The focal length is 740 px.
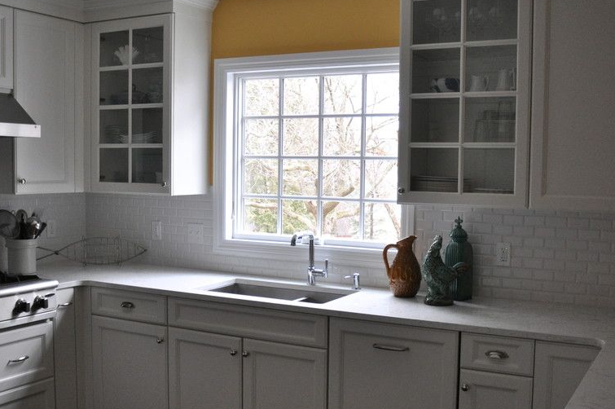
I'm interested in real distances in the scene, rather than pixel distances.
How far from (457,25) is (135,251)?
2.46 m

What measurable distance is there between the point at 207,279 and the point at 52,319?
81 centimetres

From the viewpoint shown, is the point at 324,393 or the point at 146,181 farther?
the point at 146,181

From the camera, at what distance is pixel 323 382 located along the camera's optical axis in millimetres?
3247

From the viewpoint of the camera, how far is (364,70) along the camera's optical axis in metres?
3.88

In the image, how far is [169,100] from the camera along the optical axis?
13.2 feet

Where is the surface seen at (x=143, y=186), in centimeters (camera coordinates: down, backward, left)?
(-10, -414, 91)

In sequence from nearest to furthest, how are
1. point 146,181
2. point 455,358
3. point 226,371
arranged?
point 455,358 → point 226,371 → point 146,181

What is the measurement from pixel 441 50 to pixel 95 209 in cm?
258

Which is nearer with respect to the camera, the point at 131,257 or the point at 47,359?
the point at 47,359

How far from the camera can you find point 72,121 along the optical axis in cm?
431

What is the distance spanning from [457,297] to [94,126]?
91.5 inches

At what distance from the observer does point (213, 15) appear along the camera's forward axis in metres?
4.26

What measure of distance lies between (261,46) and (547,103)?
1711mm

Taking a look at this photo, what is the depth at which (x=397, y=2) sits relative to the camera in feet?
12.1

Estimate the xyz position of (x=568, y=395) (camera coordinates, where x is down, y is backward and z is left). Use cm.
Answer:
(73, -275, -99)

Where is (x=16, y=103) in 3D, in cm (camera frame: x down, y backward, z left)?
(-54, -399, 154)

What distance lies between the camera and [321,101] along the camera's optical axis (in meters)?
4.05

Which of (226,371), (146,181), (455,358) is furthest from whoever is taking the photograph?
(146,181)

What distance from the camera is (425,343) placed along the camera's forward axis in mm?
3008

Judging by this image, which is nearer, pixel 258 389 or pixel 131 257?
pixel 258 389

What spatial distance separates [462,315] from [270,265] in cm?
137

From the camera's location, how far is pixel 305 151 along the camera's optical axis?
4170 mm
